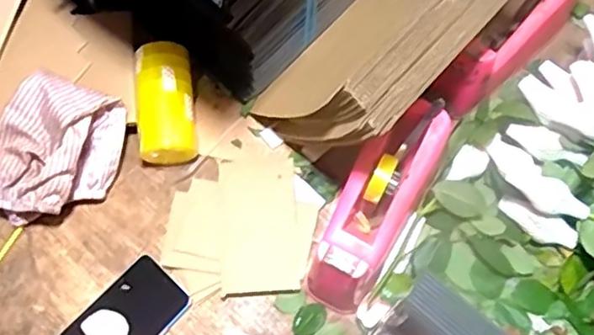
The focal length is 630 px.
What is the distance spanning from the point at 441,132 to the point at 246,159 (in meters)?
0.211

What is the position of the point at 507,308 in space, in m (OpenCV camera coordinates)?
(0.202, 0.135, 0.601)

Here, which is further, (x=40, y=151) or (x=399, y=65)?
(x=40, y=151)

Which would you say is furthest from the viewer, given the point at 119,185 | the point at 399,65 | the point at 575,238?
the point at 119,185

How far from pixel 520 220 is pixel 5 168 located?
1.715ft

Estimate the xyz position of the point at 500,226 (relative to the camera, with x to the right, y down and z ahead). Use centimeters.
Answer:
(20.8, 6.1, 64.3)

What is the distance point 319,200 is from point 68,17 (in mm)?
351

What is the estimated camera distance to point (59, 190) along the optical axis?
0.627 m

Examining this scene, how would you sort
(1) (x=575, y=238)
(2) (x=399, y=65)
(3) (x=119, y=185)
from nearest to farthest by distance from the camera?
(2) (x=399, y=65), (1) (x=575, y=238), (3) (x=119, y=185)

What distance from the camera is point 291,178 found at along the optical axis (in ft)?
2.180

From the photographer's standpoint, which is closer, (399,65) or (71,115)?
(399,65)

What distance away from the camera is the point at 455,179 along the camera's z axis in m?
0.654

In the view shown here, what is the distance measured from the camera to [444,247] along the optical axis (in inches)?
24.48

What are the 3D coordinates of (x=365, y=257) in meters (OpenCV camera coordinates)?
(0.064, 0.085, 0.589)

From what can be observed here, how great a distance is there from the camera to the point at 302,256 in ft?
2.115

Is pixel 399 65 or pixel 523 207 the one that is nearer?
pixel 399 65

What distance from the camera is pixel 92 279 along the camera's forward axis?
2.129ft

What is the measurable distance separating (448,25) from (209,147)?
29.3cm

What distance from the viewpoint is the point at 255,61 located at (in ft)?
2.146

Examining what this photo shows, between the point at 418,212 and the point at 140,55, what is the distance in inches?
13.31

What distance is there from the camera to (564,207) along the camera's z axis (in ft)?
1.976

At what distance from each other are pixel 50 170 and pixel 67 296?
0.132 metres

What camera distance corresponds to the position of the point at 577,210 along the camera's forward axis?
60.0cm
